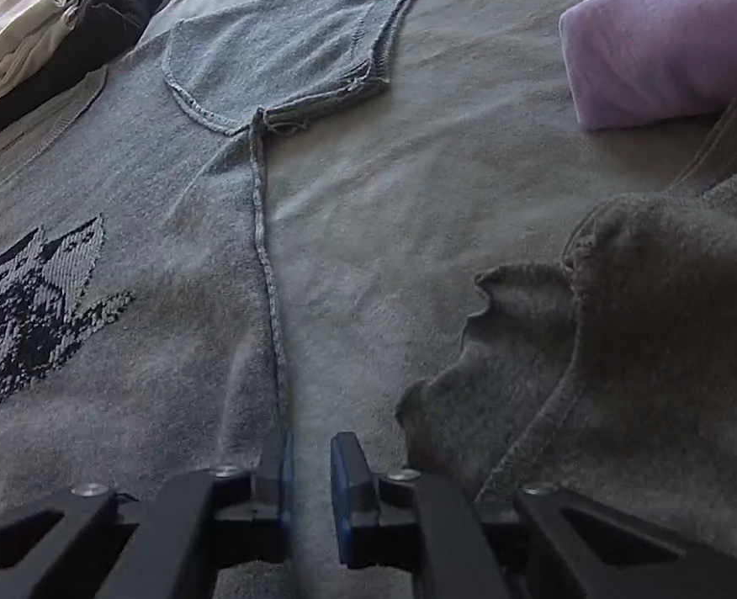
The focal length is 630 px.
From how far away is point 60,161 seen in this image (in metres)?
0.406

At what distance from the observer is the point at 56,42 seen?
48.0 cm

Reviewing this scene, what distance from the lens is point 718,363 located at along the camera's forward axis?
13.2cm

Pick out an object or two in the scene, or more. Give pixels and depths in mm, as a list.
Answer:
- flat grey knitted sweater (96, 272): 296 mm

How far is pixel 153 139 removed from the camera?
0.355 metres

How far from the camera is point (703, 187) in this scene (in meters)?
0.175

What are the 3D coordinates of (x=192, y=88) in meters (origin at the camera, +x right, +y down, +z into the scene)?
(-0.110, -0.134, 0.370)

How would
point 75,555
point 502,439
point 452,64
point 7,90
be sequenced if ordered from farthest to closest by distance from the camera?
point 7,90 > point 452,64 > point 502,439 > point 75,555

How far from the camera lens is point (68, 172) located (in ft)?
1.272

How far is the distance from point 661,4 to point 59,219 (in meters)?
0.346

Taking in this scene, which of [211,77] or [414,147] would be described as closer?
[414,147]

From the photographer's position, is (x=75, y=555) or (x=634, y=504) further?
(x=634, y=504)

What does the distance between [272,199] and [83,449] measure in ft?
0.436

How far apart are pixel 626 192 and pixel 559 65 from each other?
0.083m

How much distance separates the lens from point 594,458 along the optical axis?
0.459 ft

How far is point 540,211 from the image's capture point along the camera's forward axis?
20.8 cm

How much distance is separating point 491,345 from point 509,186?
0.242ft

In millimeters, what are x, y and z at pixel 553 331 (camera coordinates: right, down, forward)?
(48, 8, 158)
